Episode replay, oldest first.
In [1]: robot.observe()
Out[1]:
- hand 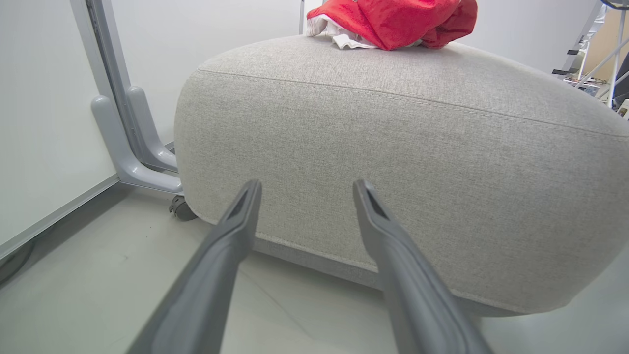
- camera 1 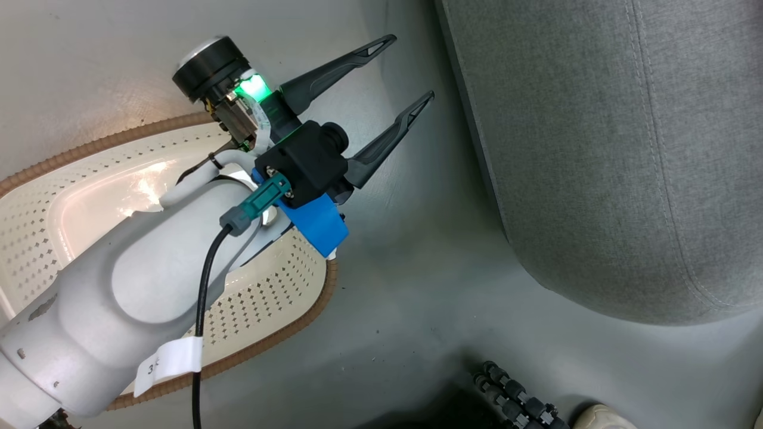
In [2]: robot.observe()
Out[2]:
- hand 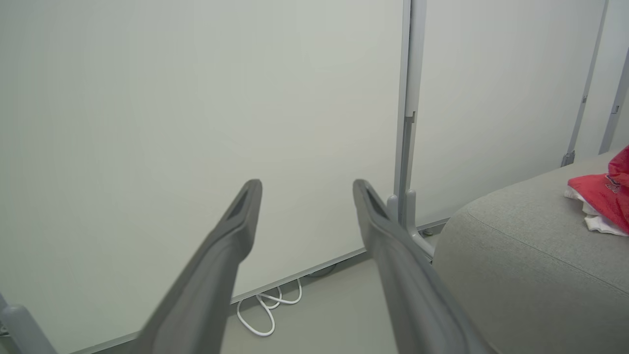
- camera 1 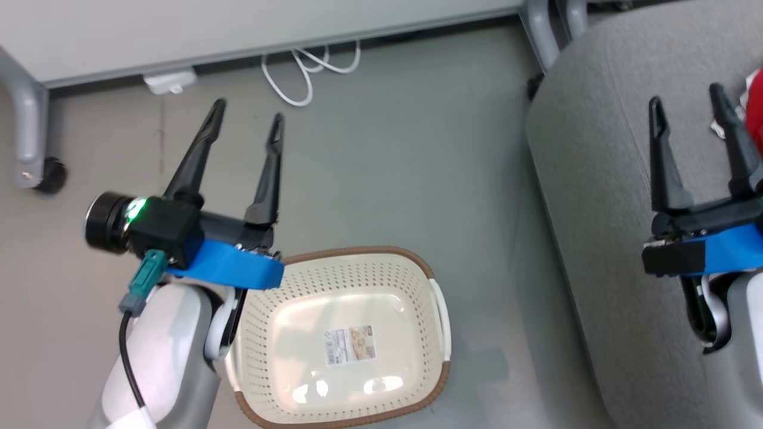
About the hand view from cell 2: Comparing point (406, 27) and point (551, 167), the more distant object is point (551, 167).
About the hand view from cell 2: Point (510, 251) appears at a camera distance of 394 millimeters.
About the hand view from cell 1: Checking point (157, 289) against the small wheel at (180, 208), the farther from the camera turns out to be the small wheel at (180, 208).
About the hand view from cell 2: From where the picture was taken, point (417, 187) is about 815 millimeters away.
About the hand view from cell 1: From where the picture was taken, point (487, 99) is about 221 millimeters away.
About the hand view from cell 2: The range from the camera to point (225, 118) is 501 millimeters.
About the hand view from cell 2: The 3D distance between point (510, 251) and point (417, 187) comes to 429 millimeters.
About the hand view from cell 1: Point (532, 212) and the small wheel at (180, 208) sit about 562 millimeters from each other.
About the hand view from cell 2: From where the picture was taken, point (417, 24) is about 624 millimeters away.
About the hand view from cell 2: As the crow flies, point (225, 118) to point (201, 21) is 180 millimeters.
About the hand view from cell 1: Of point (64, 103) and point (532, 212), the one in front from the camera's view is point (532, 212).
